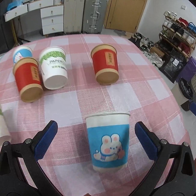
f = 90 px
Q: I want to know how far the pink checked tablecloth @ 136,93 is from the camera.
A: About 23.3 cm.
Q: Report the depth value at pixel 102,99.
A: About 20.8 cm.
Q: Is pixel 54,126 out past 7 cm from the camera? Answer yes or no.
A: Yes.
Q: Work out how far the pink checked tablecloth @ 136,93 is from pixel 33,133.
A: About 26.1 cm.
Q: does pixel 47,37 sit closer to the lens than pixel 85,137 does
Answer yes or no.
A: No.
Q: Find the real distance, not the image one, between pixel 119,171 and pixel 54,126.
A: About 14.5 cm.
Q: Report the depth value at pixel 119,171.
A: About 13.3 cm.
